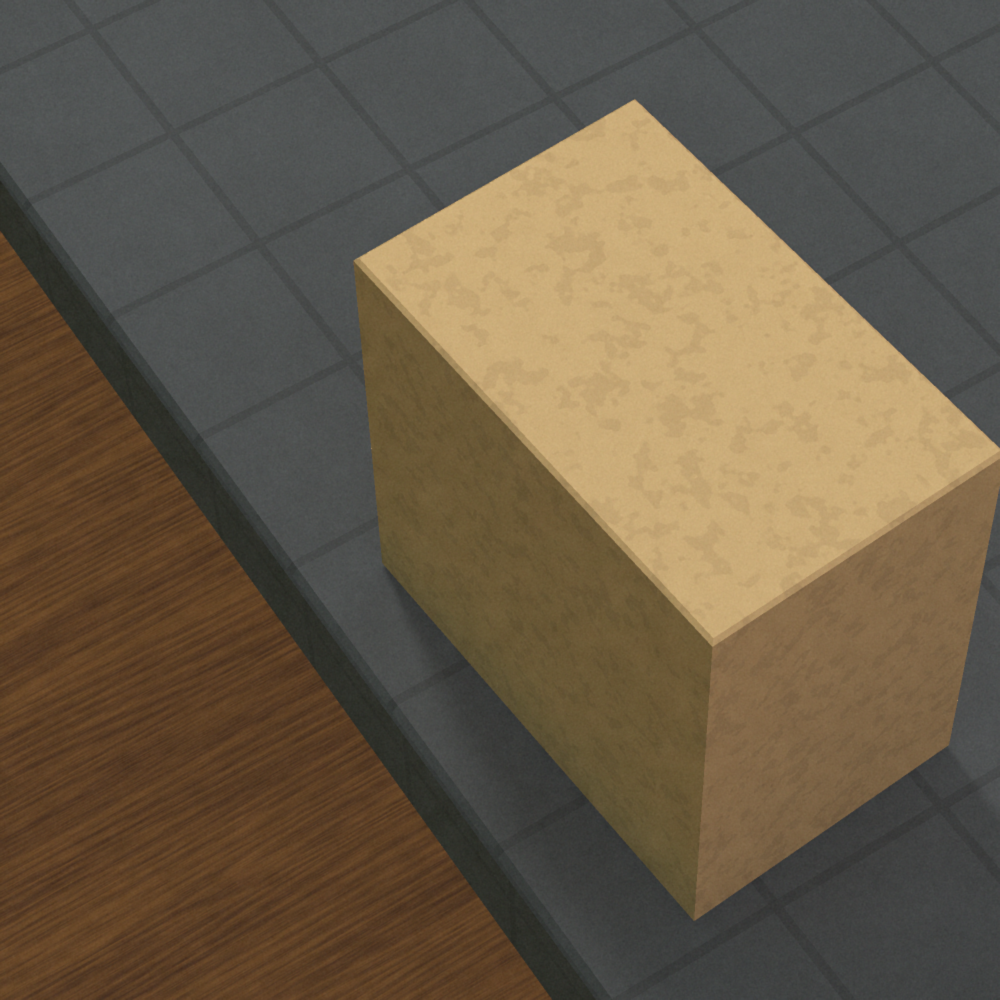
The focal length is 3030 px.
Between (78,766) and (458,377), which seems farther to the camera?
(78,766)

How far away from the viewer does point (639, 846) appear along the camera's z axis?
0.56 m

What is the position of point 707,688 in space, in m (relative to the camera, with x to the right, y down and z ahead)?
(0.034, 0.031, 0.492)

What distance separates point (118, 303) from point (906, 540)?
21.4 centimetres

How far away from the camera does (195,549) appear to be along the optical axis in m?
1.61

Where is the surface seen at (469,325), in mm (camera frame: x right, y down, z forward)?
(-5, -30, 518)

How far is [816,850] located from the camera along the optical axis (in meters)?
0.57

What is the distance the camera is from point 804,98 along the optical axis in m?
0.68

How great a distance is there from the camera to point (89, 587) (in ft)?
5.25

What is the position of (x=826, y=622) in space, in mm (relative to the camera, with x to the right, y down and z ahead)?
(54, 20, 502)

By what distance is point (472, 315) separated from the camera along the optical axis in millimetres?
519

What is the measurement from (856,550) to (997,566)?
11.9 cm

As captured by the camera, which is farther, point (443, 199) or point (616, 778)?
point (443, 199)

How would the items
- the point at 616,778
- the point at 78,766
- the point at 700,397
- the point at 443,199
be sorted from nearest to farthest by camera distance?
1. the point at 700,397
2. the point at 616,778
3. the point at 443,199
4. the point at 78,766

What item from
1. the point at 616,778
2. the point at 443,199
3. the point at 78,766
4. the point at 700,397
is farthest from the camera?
the point at 78,766

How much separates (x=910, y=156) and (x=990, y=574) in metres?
0.11

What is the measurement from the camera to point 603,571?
0.50 meters

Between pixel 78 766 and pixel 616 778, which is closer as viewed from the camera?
pixel 616 778

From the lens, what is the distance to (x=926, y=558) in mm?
510

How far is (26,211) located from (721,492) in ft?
0.74

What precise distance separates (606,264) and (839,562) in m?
0.07

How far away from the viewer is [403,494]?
0.57 metres
